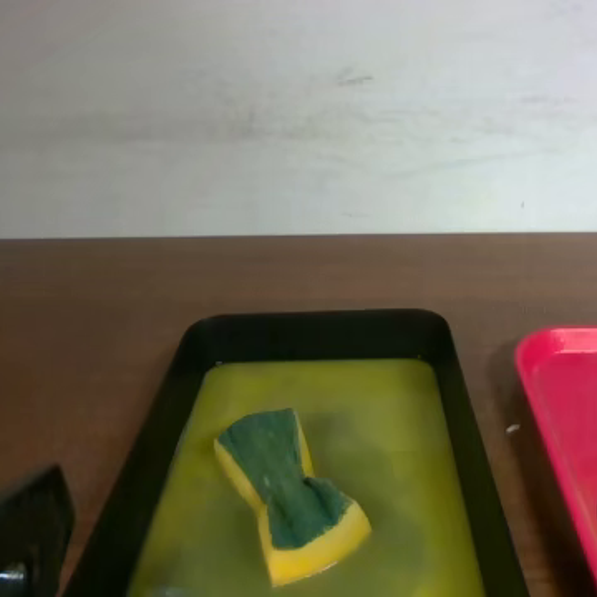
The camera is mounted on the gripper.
Say the move that gets the fingers lined up with the sponge. (in inches) Count right and down as positive. Answer: [-0.5, 5.3]
What's the forward offset of the sponge from the fingertips along the tool axis? (in inches) Answer: 4.3
